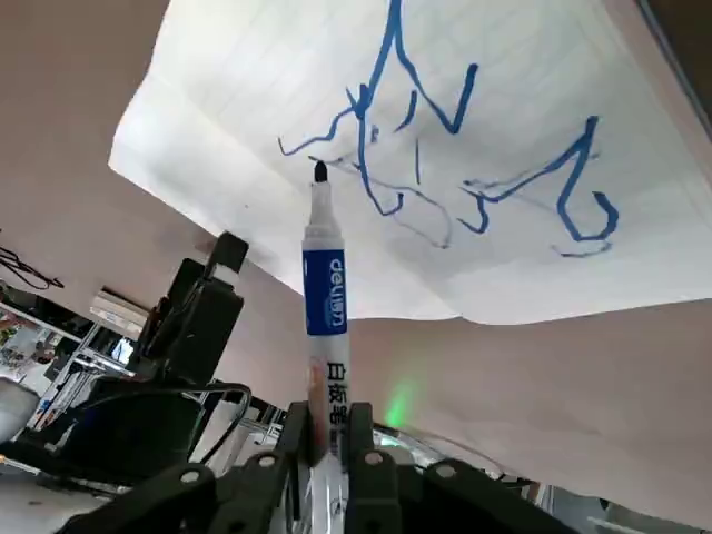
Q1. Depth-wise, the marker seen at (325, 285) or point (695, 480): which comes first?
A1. the marker seen at (325, 285)

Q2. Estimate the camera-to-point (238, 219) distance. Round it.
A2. 27 cm

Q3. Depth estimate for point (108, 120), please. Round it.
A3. 25 cm

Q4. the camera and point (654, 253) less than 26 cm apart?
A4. yes

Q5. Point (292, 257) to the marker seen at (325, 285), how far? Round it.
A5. 16 cm

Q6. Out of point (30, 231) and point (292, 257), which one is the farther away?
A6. point (30, 231)

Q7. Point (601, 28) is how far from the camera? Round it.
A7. 10 cm

